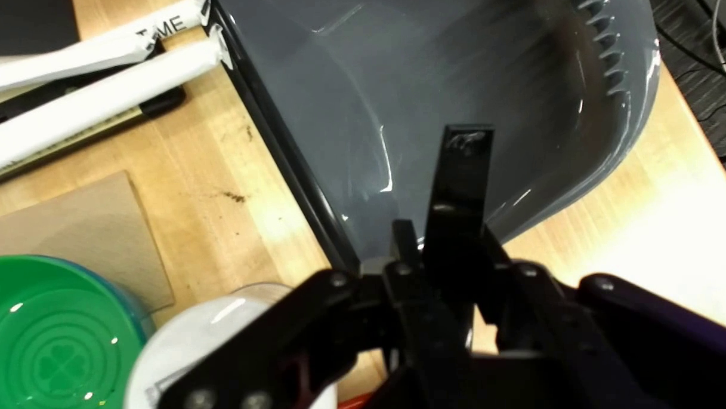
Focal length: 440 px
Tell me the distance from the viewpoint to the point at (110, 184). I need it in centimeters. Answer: Approx. 25.4 centimetres.
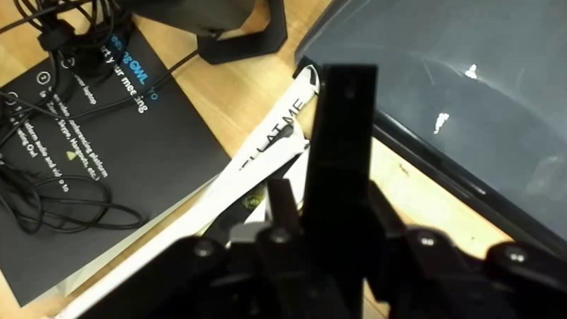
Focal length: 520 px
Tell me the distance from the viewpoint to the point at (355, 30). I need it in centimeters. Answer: Approx. 33.1 centimetres.
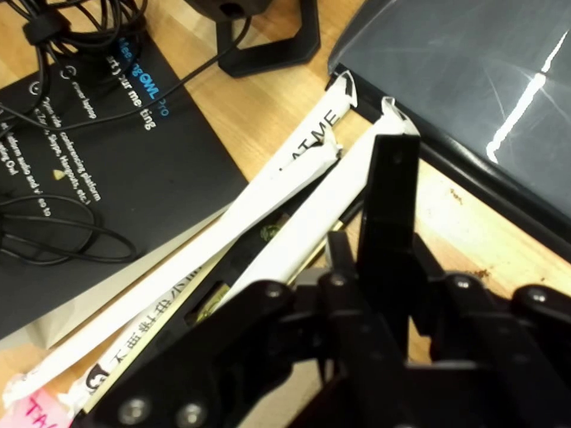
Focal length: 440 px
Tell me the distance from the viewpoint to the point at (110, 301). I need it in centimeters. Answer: Approx. 26.0 centimetres.
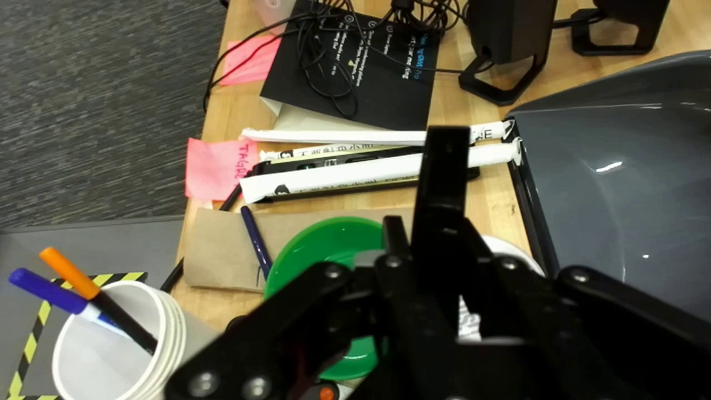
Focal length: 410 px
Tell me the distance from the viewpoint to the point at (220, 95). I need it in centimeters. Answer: Approx. 50.9 centimetres.
